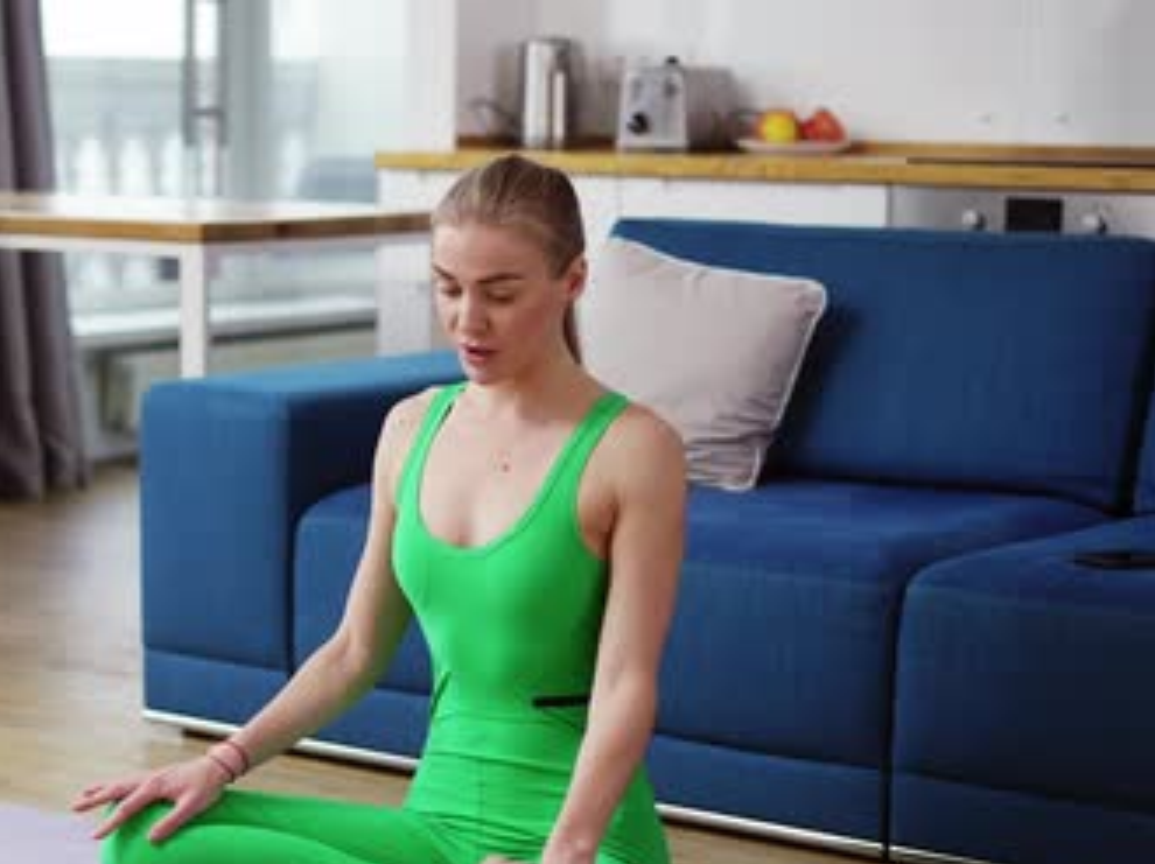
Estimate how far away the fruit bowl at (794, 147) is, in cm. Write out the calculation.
Edge pixels: (737, 145), (851, 149)
Real span ~ 24.0 cm
Span in pixels = sqrt((851 - 737)**2 + (149 - 145)**2) = 114 px
Focal length ~ 2880 px
Distance = focal length * real span / span in pixels = 2880 * 24.0 / 114 = 606.3 cm
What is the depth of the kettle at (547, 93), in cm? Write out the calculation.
Edge pixels: (548, 37), (545, 150)
Real span ~ 25.6 cm
Span in pixels = sqrt((548 - 545)**2 + (150 - 37)**2) = 113 px
Distance = focal length * real span / span in pixels = 2880 * 25.6 / 113 = 652.5 cm
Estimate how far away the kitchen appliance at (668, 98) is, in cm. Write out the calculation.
Edge pixels: (617, 104), (736, 104)
Real span ~ 25.8 cm
Span in pixels = 736 - 617 = 119 px
Distance = focal length * real span / span in pixels = 2880 * 25.8 / 119 = 624.4 cm
